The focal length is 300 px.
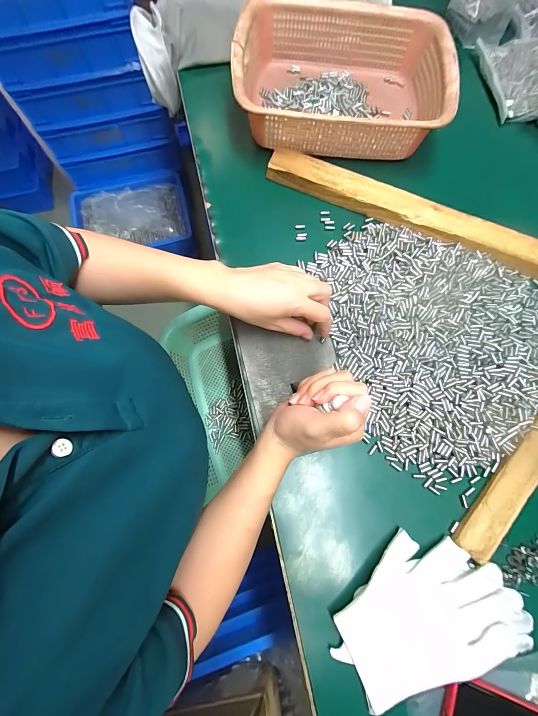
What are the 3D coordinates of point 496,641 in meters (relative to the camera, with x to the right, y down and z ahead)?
(0.216, 0.270, 0.264)

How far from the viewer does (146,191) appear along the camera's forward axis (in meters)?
1.138

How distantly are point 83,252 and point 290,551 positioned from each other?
0.372 meters

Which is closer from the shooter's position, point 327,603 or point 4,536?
point 4,536

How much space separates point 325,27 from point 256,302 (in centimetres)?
46.9

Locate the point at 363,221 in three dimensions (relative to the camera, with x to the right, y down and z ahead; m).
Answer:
(0.134, -0.192, 0.432)

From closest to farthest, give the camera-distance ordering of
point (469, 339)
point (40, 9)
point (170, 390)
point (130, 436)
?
point (130, 436) → point (170, 390) → point (469, 339) → point (40, 9)

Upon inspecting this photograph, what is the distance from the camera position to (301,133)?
0.423 m

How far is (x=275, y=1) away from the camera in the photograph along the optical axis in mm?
449

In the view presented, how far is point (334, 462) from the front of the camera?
328 millimetres

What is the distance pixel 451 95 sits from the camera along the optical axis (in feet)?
1.325

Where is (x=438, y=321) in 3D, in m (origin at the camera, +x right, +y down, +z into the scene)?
(0.207, -0.043, 0.364)

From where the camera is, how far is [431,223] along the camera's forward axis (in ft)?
1.336

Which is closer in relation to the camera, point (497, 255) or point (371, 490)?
point (371, 490)

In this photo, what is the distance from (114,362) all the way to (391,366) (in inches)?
11.47

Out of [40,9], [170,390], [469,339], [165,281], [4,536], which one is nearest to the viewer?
[4,536]

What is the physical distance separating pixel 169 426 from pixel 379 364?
0.811ft

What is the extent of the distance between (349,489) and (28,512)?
0.280 metres

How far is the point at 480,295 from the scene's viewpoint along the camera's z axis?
376mm

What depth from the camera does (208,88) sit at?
0.525m

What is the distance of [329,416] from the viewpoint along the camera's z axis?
227 mm

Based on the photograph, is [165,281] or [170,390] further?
[165,281]

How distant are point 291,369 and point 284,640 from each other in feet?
1.437
